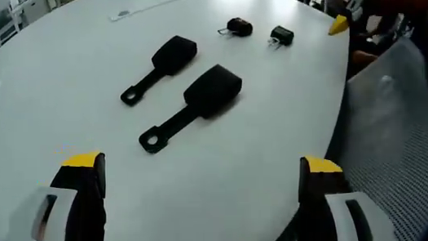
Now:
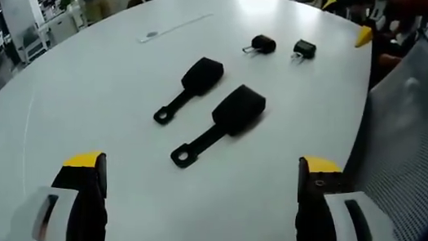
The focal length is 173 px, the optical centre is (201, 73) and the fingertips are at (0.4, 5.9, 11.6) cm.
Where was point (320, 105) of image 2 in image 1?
[299, 92]
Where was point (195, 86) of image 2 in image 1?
[166, 65]
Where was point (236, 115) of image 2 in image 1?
[209, 96]
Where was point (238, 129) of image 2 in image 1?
[212, 111]
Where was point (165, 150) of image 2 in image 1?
[133, 134]
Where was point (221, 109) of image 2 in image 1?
[193, 90]
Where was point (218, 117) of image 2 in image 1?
[191, 98]
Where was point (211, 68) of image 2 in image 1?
[184, 47]
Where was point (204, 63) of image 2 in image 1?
[176, 41]
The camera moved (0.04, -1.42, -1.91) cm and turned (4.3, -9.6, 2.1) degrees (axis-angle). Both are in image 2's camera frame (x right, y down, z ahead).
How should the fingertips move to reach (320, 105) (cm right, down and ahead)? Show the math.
Same point in image 1: (299, 92)
Lens distortion: too large to triangulate
Depth by eye ≈ 25.6 cm
Right of the camera ≈ 21.7 cm
Down from the camera ≈ 5.9 cm
Offset = (right, down, depth) − fingertips = (21.7, 5.9, 25.6) − (0.4, 5.9, 11.6) = (21.3, 0.0, 14.0) cm
Would the fingertips close on that exact spot? no
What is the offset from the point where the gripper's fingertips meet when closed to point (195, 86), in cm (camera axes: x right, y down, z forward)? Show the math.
Same point in image 1: (166, 65)
Lens distortion: small
With the camera's turn undone = (166, 65) rotated by (-4.3, 9.6, -2.1) degrees = (195, 79)
Shift in y = 79 − 86 = -7 px, too small to triangulate
Depth by eye ≈ 30.4 cm
Right of the camera = (x − centre x) × depth ÷ focal length = (195 − 201) × 30.4 ÷ 173 = -1.1 cm
Down from the camera = (y − centre y) × depth ÷ focal length = (86 − 73) × 30.4 ÷ 173 = 2.3 cm
Offset = (right, down, depth) − fingertips = (-1.1, 2.3, 30.4) − (0.4, 5.9, 11.6) = (-1.5, -3.6, 18.8) cm
Would the fingertips close on that exact spot? no
